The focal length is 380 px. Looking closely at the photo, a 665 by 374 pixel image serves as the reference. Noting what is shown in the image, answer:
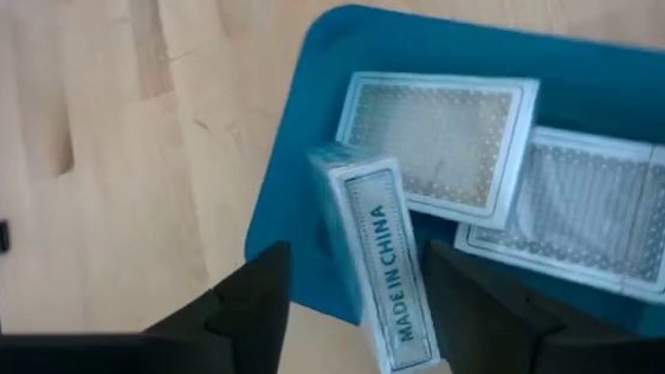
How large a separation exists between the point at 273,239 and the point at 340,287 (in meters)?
0.035

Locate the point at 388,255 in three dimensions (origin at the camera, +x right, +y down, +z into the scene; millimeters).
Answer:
(16, 19, 108)

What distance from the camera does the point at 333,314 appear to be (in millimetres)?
157

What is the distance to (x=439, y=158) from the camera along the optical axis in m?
0.177

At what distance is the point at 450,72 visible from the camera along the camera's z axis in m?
0.185

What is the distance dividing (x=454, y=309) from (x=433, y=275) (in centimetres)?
1.3

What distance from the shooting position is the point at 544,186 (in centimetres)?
17.6

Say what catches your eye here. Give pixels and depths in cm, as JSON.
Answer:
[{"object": "teal bin", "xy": [292, 211], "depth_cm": 17.2}, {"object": "white card pack", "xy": [375, 252], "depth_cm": 10.8}]

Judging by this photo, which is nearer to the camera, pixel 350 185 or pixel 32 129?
pixel 350 185

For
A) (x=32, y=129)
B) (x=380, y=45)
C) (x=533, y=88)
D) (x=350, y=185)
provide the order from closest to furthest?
(x=350, y=185) → (x=533, y=88) → (x=380, y=45) → (x=32, y=129)

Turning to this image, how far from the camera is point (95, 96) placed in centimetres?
27.9

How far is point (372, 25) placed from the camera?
173mm

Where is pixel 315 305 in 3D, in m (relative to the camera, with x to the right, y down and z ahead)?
(-0.007, 0.048, 0.156)

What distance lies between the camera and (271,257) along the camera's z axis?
91 mm

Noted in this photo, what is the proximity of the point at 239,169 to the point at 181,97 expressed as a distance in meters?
0.069

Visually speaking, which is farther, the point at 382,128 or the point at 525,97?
the point at 382,128

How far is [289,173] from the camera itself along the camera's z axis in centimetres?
17.4

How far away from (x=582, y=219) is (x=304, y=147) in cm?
13.0
